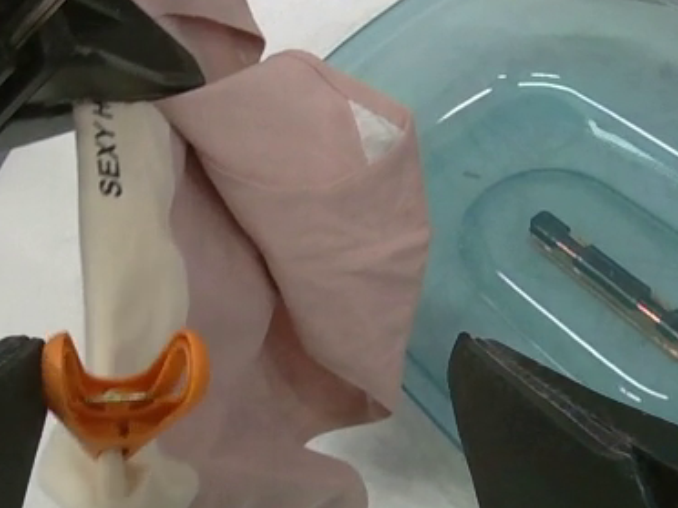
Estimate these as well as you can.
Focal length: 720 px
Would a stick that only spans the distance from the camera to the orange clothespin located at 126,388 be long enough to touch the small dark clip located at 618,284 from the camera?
no
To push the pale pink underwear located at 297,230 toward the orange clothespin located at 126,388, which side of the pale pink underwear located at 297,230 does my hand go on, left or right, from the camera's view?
right
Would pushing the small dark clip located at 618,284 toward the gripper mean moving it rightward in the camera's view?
no
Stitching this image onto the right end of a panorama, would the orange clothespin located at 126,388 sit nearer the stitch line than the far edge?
yes
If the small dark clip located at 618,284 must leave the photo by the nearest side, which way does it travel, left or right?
right
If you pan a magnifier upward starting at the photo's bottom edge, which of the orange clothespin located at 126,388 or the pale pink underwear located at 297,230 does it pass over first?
the orange clothespin
